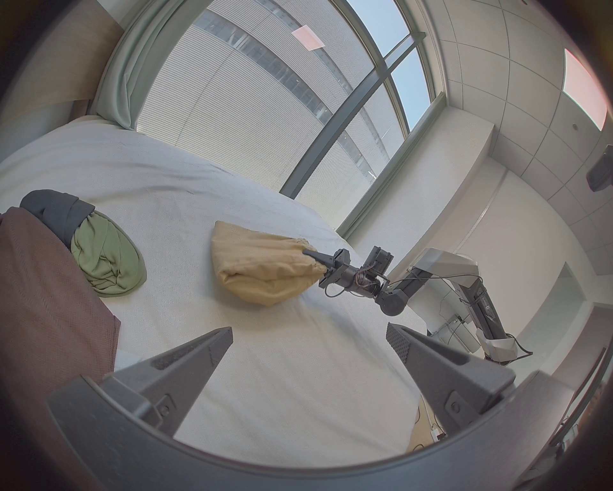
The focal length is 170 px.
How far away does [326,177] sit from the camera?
1612 millimetres

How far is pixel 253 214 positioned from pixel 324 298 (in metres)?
0.42

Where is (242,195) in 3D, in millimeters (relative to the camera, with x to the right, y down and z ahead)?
(-299, -237, 738)

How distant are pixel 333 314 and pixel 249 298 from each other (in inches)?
10.08

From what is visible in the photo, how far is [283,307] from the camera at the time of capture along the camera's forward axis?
0.34m

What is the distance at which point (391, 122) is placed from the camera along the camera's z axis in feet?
5.17

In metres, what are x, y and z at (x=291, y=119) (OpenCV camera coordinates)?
(-0.113, -0.985, 1.104)

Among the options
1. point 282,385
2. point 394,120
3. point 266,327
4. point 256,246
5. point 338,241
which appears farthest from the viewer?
point 394,120

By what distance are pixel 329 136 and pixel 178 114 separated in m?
1.14

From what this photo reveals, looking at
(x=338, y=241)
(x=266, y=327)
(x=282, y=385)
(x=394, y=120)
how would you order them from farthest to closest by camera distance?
(x=394, y=120) → (x=338, y=241) → (x=266, y=327) → (x=282, y=385)

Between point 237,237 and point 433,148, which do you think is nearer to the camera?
point 237,237

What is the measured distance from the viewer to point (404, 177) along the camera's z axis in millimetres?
1834

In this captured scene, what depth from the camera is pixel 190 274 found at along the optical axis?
0.25 m

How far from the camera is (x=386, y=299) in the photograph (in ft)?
1.16

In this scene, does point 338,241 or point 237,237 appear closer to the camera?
point 237,237

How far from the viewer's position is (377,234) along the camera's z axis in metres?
2.00

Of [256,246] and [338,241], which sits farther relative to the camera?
[338,241]

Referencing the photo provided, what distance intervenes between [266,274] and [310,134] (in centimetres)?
143.7

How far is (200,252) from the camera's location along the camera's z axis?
30.3 centimetres

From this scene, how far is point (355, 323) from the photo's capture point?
44.9 cm

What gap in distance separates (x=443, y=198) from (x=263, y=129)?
6.698 feet

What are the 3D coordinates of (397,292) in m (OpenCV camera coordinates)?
(0.209, 0.107, 0.344)

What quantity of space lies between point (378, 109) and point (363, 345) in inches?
81.80
